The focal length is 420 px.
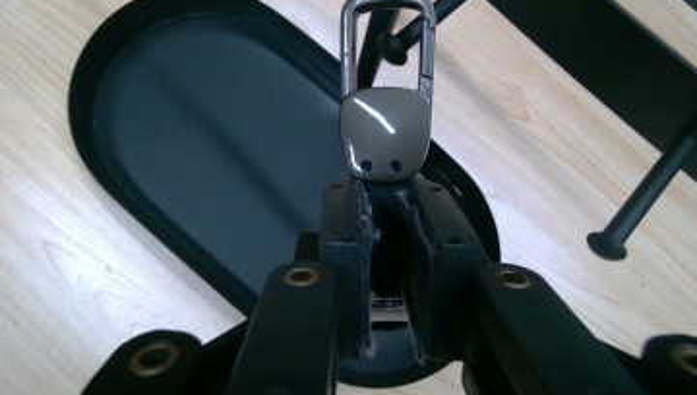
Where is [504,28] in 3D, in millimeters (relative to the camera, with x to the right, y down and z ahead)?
(119, -130, 320)

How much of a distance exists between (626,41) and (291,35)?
230 millimetres

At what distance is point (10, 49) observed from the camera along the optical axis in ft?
0.908

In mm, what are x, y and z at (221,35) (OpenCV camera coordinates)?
(-88, -112, 291)

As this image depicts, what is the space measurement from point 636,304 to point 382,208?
287mm

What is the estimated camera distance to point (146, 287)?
0.865ft

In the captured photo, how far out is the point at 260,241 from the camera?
0.274 metres

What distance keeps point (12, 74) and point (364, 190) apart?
0.294 m

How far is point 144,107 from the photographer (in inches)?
10.98

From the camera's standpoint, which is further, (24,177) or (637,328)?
(637,328)

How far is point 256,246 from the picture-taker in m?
0.273

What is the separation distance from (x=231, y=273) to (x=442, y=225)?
0.693 ft

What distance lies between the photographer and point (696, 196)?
0.316 metres

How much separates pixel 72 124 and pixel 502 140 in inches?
11.02

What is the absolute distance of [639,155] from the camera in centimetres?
31.6

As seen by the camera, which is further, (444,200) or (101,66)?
(101,66)

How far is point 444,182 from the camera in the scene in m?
0.290

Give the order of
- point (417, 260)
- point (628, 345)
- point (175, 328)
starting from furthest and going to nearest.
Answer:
point (628, 345), point (175, 328), point (417, 260)

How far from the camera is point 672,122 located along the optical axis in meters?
0.104

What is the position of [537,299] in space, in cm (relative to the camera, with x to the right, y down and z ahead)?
(3.0, 1.6, 6.8)

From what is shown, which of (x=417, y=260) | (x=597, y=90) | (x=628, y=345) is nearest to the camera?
(x=417, y=260)

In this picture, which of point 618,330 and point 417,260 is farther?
point 618,330

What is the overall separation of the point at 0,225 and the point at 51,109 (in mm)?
80
